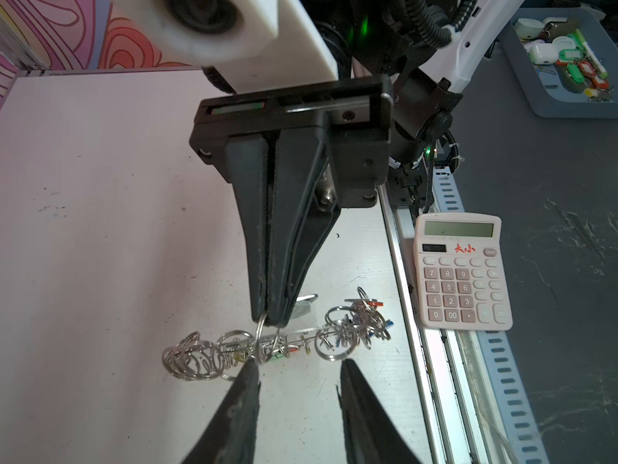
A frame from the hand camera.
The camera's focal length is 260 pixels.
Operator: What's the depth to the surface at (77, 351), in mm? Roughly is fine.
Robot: 331
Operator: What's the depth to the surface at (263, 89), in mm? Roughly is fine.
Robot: 128
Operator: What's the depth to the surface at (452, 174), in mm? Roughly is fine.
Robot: 458
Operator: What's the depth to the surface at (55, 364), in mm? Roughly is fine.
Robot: 324
